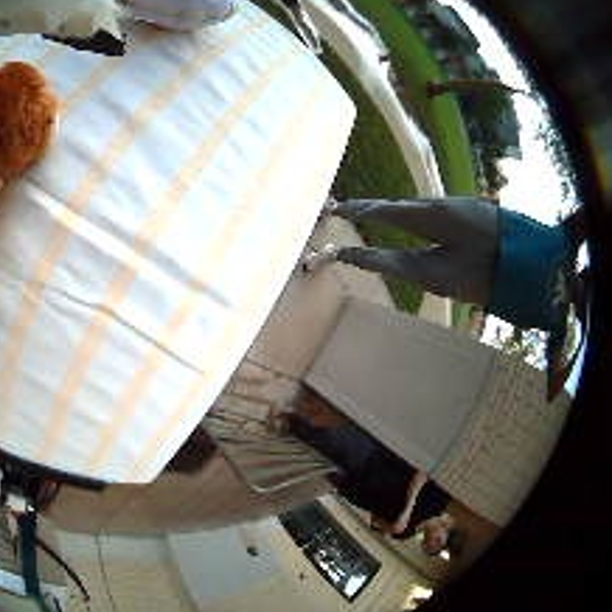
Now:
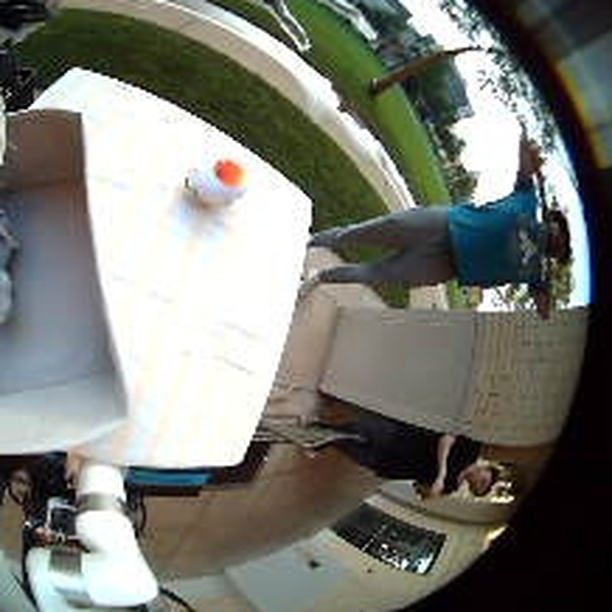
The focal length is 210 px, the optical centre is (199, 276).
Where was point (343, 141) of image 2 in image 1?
[393, 122]
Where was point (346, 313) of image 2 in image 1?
[354, 304]
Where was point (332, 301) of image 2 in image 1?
[342, 286]
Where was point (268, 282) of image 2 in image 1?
[256, 183]
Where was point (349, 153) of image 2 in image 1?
[396, 135]
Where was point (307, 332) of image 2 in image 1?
[306, 313]
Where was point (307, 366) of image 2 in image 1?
[296, 350]
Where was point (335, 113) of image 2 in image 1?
[388, 88]
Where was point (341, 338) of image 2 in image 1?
[341, 330]
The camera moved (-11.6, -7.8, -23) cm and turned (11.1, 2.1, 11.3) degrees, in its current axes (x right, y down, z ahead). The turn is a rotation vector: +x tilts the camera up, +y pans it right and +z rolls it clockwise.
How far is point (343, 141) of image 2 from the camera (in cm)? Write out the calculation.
Same point in image 1: (393, 122)
Lens distortion: too large to triangulate
Depth by eye ≈ 199.2 cm
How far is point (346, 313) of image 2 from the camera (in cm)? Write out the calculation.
Same point in image 1: (354, 304)
Lens distortion: too large to triangulate
Depth by eye ≈ 163.0 cm
